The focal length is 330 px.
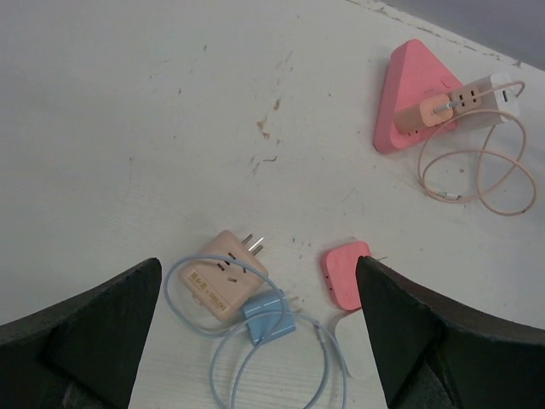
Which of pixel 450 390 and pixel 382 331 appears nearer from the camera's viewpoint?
pixel 450 390

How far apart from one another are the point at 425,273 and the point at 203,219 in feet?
0.855

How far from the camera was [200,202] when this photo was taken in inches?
13.23

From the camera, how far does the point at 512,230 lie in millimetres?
431

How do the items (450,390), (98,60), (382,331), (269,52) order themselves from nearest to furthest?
(450,390) → (382,331) → (98,60) → (269,52)

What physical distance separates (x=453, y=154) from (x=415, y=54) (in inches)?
5.40

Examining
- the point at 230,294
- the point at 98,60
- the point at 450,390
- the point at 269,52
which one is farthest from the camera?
the point at 269,52

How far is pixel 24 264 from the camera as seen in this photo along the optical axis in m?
0.287

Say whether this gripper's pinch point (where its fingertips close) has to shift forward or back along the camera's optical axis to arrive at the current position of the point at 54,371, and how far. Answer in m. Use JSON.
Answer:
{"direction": "back", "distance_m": 0.073}

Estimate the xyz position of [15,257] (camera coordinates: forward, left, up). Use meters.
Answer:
(0.287, 0.229, -0.044)

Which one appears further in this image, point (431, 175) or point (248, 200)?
point (431, 175)

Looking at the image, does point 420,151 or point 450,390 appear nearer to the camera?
point 450,390

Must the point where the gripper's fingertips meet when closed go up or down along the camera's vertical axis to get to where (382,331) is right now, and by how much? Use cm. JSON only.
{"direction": "down", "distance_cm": 1.9}

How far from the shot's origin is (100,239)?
1.005 feet

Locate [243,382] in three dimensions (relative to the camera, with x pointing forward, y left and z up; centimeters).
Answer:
(31.4, 3.2, -16.7)

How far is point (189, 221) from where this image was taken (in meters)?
0.330

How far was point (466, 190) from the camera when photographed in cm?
42.5

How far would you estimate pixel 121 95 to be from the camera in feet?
1.103

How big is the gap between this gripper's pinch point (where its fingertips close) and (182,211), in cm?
20.2

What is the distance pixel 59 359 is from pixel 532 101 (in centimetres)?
62.3

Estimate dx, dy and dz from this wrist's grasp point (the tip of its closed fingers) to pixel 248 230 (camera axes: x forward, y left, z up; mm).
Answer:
(195, 22, 1)

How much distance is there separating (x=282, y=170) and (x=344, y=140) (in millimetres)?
88

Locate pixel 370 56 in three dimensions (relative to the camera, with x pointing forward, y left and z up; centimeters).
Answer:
(42.6, -12.0, 19.4)

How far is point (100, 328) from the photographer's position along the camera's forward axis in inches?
3.69

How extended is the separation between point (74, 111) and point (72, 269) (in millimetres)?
153

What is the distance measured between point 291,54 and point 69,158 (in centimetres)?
26.8

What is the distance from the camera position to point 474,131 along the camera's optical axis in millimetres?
447
